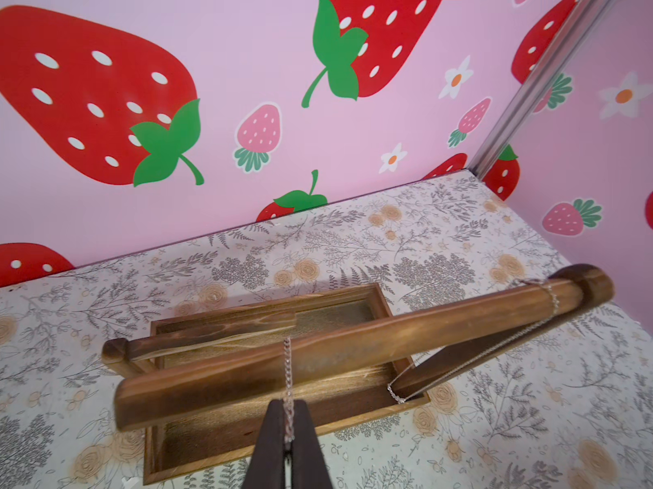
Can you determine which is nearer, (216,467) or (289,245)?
(216,467)

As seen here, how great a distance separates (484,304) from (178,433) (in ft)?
1.017

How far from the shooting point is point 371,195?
0.551m

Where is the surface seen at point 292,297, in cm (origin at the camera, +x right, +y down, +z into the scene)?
(-4.7, 6.6, 35.3)

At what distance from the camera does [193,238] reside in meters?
0.420

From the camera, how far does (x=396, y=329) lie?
0.118m

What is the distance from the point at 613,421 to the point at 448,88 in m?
0.487

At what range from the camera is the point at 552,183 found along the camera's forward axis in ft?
1.948

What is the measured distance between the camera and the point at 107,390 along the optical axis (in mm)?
280

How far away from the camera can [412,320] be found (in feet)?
0.401

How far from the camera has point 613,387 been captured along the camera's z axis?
406 millimetres

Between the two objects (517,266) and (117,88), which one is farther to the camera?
(517,266)

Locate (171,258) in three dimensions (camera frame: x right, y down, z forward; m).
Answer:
(-0.237, 0.021, 0.392)

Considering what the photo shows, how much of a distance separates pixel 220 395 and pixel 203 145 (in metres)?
0.334

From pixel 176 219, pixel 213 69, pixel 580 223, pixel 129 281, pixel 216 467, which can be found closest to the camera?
pixel 216 467

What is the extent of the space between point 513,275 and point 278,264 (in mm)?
386

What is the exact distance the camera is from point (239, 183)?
0.414 m
